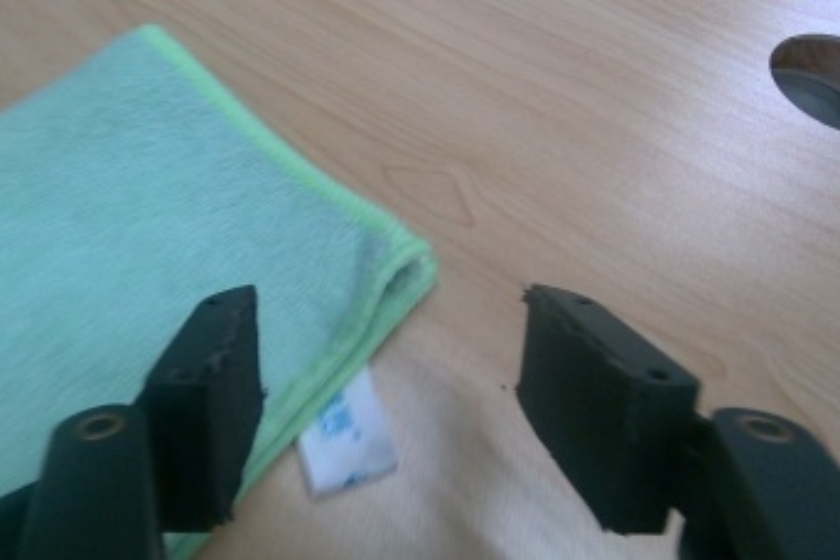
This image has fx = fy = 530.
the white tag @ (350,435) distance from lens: 12.4 centimetres
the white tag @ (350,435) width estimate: 2.2 centimetres
